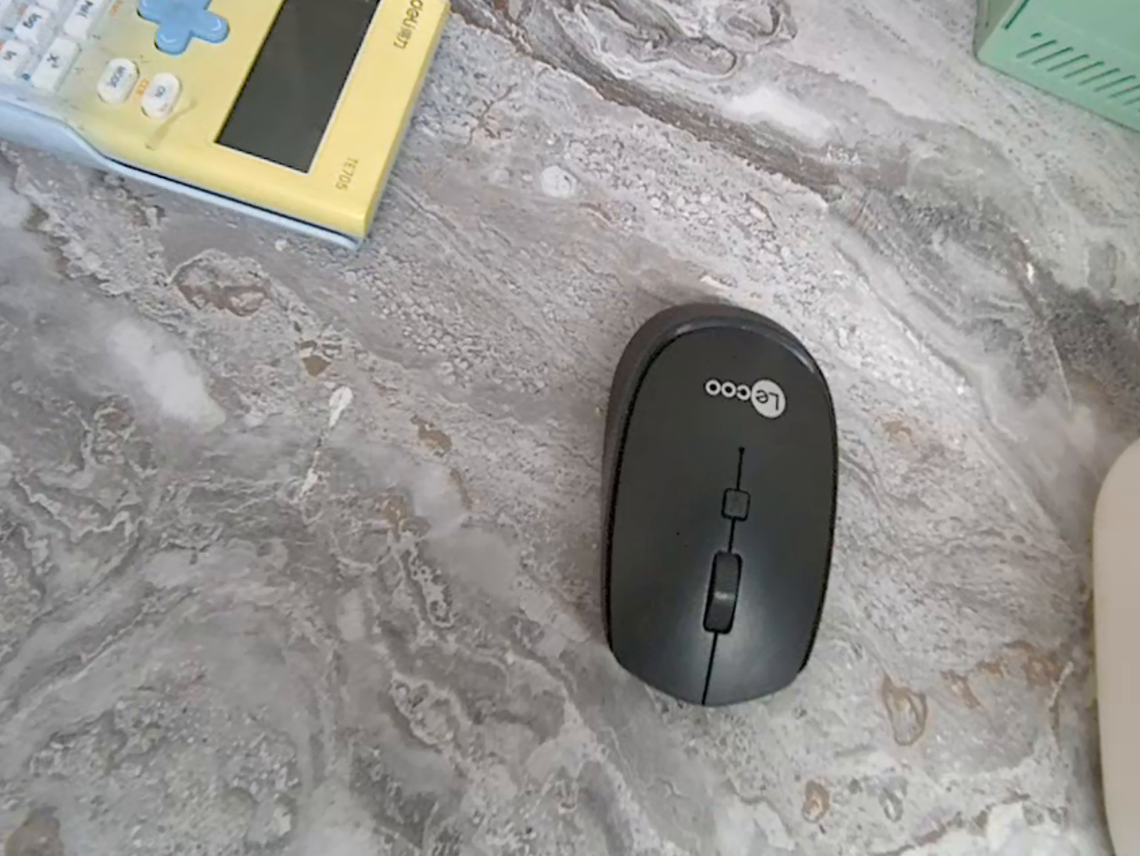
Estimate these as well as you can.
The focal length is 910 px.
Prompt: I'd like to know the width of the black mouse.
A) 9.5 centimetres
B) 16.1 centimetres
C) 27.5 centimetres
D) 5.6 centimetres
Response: D)

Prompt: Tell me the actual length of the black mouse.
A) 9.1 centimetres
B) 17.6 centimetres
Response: A)

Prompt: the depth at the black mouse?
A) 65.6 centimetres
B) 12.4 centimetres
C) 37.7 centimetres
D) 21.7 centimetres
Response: D)

